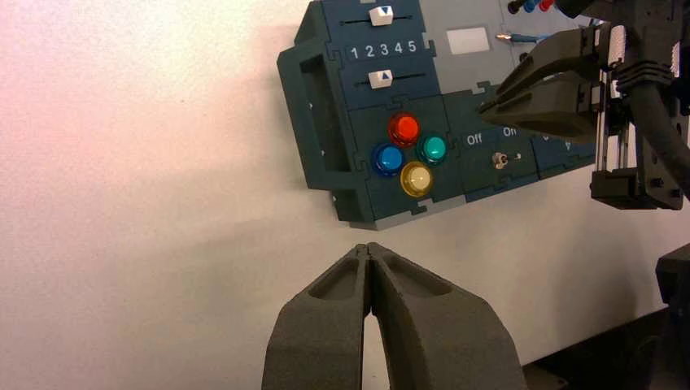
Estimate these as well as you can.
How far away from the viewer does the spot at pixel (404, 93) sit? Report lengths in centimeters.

approx. 32.7 cm

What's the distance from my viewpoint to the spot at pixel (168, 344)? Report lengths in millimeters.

approx. 333 mm

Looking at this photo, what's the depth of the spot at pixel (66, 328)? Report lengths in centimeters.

approx. 30.8 cm

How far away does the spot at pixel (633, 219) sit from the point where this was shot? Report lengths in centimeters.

approx. 54.9 cm

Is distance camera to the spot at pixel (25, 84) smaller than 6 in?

no

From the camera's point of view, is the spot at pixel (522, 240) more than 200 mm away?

yes

